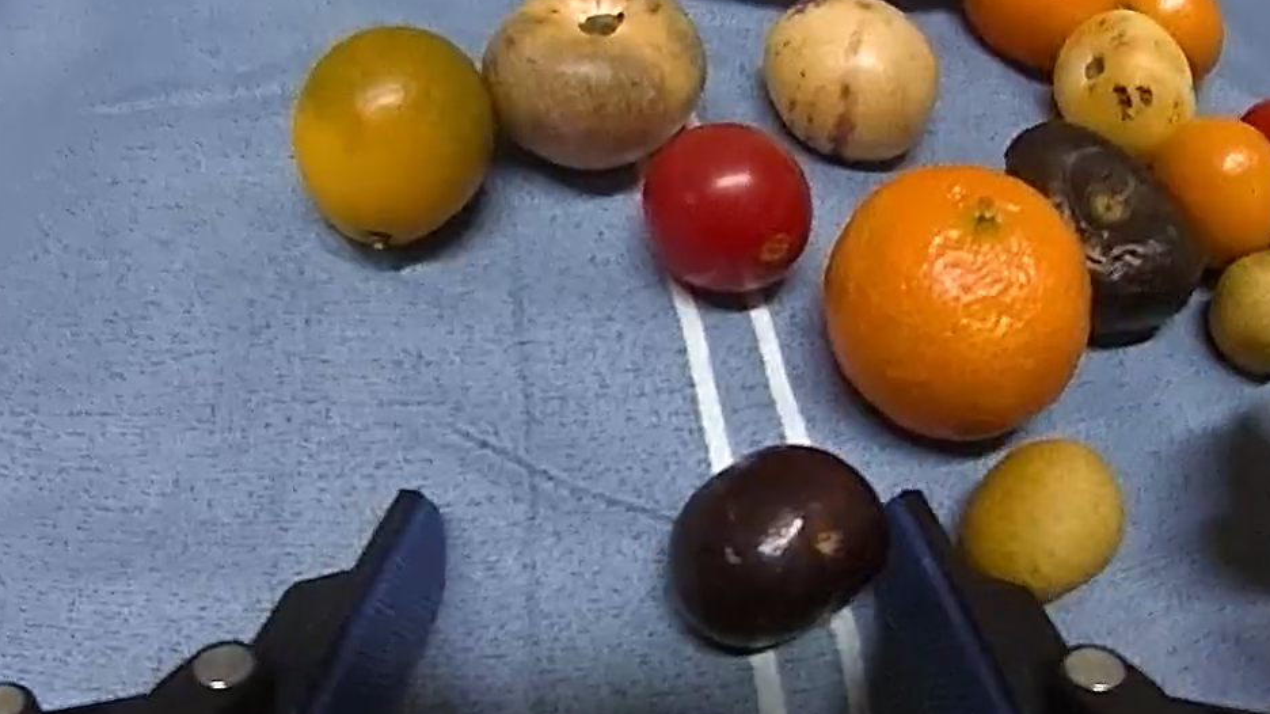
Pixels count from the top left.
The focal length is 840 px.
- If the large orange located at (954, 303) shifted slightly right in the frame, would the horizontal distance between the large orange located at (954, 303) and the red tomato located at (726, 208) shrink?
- no
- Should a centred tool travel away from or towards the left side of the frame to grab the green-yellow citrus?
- towards
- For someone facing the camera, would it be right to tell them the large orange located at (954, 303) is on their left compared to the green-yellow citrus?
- yes
